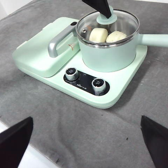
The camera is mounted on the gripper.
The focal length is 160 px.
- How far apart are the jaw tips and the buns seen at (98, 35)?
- approx 0.332m
